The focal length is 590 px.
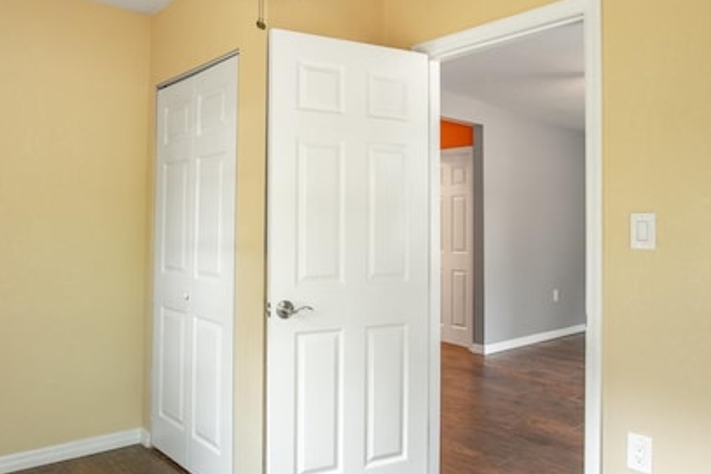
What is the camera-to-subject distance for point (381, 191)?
8.56 ft

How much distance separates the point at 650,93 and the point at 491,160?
4035 mm

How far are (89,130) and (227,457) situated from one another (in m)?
1.92

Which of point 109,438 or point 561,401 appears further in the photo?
point 561,401

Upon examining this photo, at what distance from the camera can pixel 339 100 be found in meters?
2.50

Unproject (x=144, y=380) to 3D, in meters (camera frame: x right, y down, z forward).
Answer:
(-1.25, 0.84, 3.41)

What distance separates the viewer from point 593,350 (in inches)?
86.9

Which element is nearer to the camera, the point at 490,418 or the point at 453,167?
the point at 490,418

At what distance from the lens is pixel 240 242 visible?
261 centimetres

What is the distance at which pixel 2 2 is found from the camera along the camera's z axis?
2861 millimetres

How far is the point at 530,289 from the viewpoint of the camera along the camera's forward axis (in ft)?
21.4

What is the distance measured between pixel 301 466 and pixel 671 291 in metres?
1.54

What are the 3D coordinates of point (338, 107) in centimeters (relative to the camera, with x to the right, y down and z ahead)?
(-8, -56, 250)

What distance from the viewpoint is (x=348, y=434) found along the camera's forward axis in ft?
8.30

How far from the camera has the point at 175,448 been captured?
3089 millimetres

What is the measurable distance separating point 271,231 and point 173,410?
1354 millimetres

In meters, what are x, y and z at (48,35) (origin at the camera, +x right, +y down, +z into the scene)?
(-1.66, -1.08, 3.02)

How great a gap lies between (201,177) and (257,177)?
54 cm

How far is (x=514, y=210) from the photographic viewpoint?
20.8 ft

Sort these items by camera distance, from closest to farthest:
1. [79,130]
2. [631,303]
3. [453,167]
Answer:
[631,303]
[79,130]
[453,167]

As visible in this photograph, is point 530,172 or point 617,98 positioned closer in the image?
point 617,98

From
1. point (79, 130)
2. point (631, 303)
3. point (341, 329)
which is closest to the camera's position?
point (631, 303)

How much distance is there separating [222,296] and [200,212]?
47 centimetres
